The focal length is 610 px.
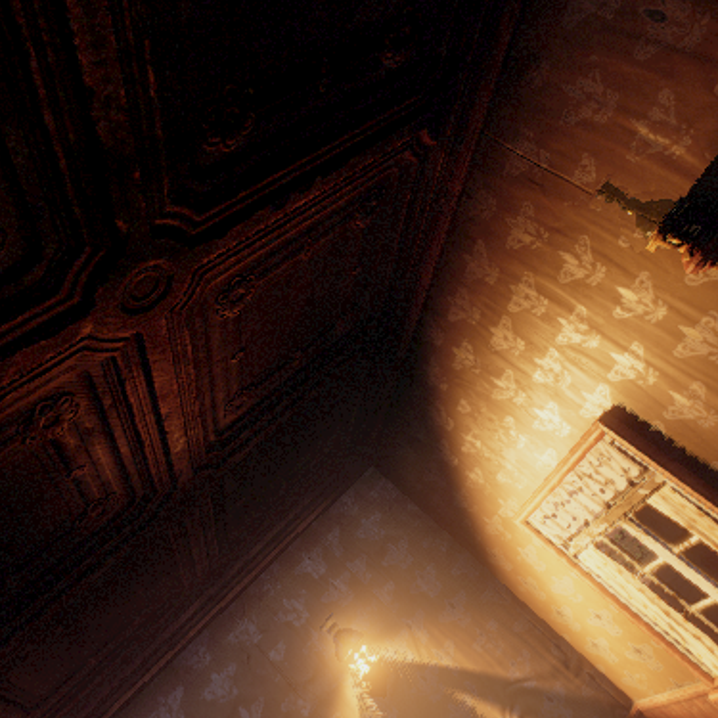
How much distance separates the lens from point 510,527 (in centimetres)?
521

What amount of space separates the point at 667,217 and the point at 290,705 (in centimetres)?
447

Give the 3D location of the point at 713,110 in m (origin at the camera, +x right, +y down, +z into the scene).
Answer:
(1.37, -0.98, 2.43)

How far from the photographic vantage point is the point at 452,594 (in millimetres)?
5725

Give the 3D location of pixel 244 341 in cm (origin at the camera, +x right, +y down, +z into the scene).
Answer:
(-58, -10, 302)

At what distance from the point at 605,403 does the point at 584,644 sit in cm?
279

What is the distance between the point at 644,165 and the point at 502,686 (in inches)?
173

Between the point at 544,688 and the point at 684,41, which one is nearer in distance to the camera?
the point at 684,41

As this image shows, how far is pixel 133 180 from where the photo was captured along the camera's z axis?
1.81m

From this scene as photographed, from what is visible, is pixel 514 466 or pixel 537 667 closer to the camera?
pixel 514 466

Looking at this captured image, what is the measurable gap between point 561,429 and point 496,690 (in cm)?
257

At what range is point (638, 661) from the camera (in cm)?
506

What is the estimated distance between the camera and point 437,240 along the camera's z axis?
12.2 feet

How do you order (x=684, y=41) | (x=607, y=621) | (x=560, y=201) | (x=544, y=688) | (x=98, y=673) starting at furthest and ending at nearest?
(x=544, y=688) → (x=607, y=621) → (x=98, y=673) → (x=560, y=201) → (x=684, y=41)

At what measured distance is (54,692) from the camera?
405 cm

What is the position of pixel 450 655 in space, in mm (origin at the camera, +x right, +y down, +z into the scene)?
(747, 2465, 5436)

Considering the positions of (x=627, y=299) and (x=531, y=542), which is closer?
(x=627, y=299)

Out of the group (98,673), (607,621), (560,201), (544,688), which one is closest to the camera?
(560,201)

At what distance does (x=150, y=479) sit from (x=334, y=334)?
1403 millimetres

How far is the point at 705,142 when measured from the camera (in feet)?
8.26

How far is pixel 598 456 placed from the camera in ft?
12.9

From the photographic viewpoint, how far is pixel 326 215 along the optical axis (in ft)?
9.38

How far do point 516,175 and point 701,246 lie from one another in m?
1.00
